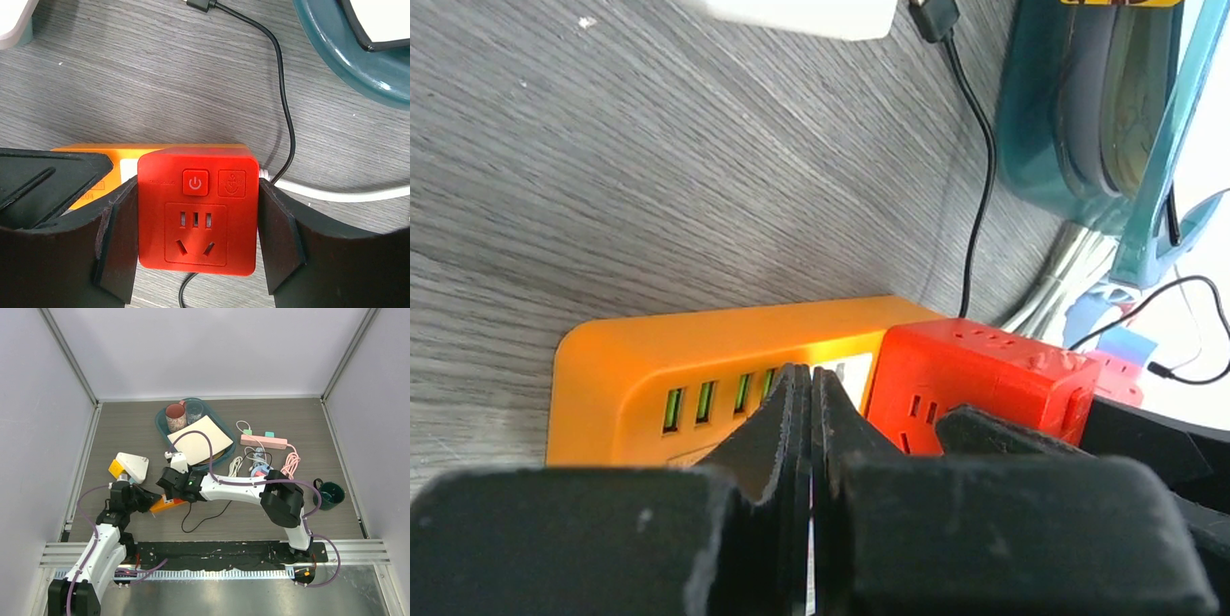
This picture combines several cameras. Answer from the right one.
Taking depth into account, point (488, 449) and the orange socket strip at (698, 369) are 5.5 cm apart.
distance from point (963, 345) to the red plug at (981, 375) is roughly 1.4 cm
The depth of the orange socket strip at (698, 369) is 12.3 cm.
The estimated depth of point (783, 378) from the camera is 12.7 cm.
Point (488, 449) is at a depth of 12.6 cm.
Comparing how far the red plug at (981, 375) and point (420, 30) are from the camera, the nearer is point (420, 30).
